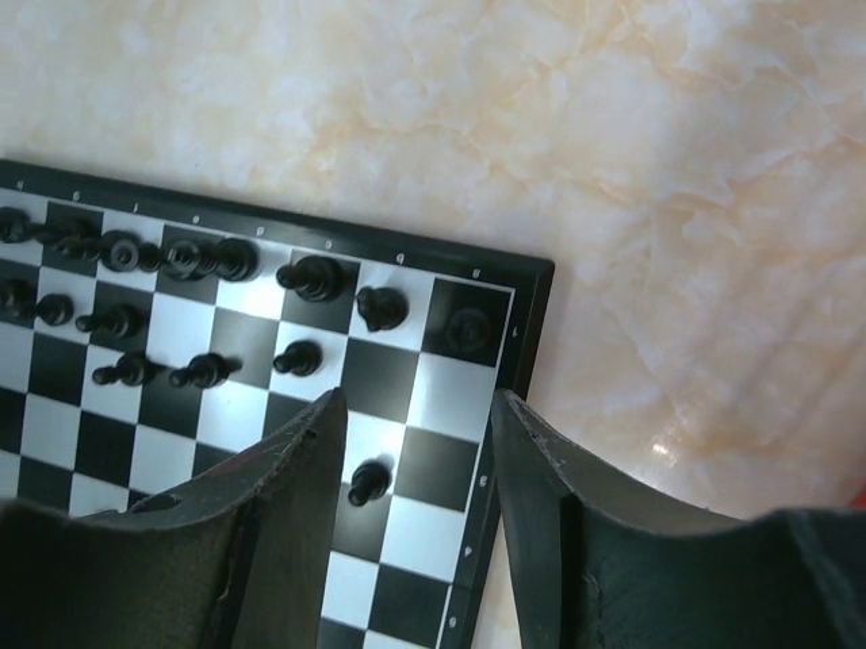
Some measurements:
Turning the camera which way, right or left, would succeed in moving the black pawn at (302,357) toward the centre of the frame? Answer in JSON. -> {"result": "left"}
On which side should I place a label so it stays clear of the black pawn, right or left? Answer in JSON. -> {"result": "right"}
